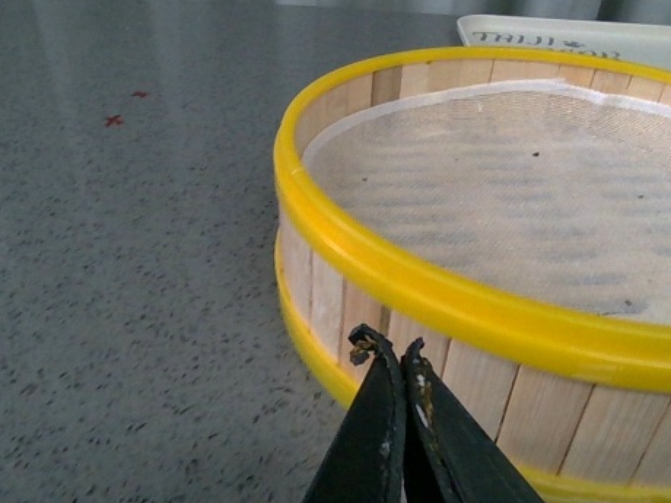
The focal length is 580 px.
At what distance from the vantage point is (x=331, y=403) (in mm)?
193

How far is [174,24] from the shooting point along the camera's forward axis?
604 millimetres

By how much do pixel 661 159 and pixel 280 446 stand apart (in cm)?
23.4

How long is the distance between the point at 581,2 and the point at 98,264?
1.999ft

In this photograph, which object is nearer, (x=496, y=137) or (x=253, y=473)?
(x=253, y=473)

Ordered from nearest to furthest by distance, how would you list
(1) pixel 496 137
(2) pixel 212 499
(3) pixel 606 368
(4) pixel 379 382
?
(4) pixel 379 382 < (3) pixel 606 368 < (2) pixel 212 499 < (1) pixel 496 137

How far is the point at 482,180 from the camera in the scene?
26.7cm

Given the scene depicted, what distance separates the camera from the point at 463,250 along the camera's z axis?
0.22 m

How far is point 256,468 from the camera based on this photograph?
17.1 centimetres

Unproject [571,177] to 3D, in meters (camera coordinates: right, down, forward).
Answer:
(0.111, -0.035, 0.272)

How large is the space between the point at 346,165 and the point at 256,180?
74 millimetres

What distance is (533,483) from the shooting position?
0.507 feet

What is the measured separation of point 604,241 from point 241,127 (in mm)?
236

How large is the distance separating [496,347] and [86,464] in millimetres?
122

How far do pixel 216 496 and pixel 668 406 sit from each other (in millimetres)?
120

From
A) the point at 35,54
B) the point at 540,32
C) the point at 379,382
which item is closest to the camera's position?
the point at 379,382

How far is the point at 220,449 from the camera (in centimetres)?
17.6

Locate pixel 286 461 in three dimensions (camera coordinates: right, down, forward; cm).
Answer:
(-1.5, 6.3, 17.4)

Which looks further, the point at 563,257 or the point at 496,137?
the point at 496,137

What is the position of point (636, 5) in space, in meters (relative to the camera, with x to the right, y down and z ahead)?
(0.339, -0.277, 0.648)

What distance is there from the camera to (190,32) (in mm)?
578

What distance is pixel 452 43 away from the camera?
1.881 ft

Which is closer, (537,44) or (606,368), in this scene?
(606,368)
